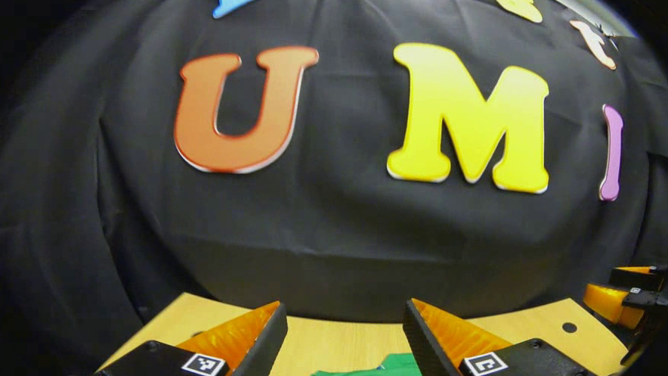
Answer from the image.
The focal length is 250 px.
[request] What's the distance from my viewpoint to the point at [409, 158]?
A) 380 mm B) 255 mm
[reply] A)
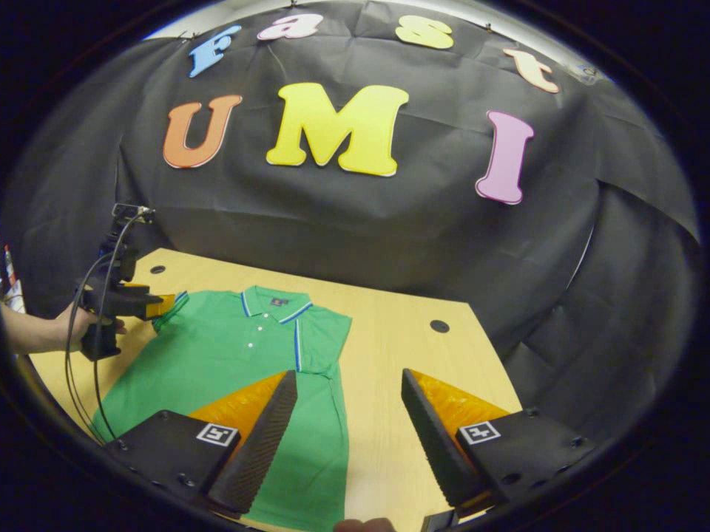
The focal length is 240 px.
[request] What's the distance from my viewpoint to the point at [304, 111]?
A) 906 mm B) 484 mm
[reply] B)
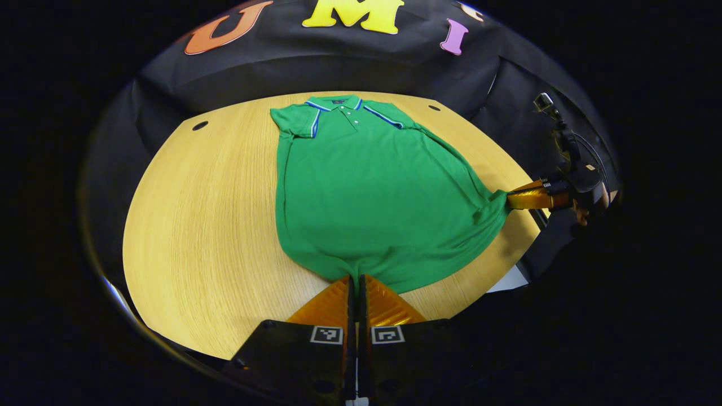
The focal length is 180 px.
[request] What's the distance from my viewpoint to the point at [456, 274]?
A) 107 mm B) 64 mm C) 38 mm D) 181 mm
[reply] D)
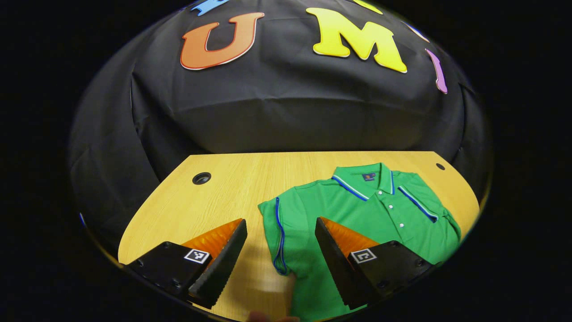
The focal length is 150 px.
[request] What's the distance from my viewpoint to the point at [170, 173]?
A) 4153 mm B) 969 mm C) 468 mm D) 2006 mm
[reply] C)
